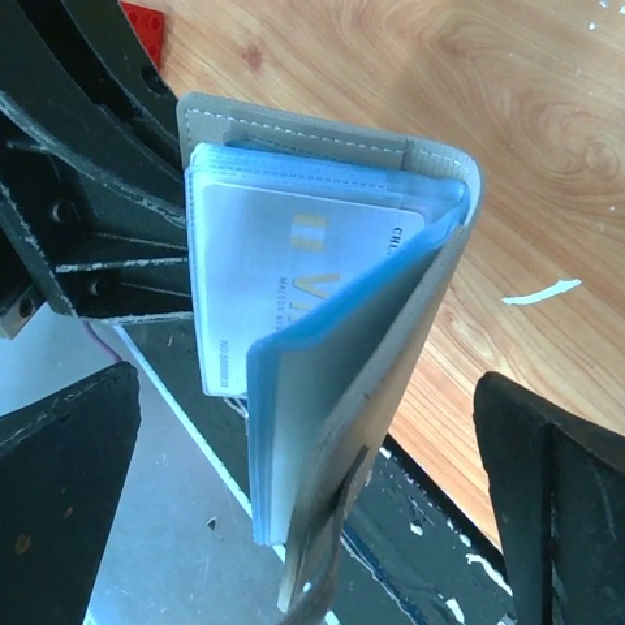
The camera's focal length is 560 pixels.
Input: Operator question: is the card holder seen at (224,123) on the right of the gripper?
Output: no
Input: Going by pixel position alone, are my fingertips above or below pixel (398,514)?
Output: above
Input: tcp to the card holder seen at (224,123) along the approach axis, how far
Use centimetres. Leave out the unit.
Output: 4.1
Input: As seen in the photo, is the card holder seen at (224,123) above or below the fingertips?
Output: above
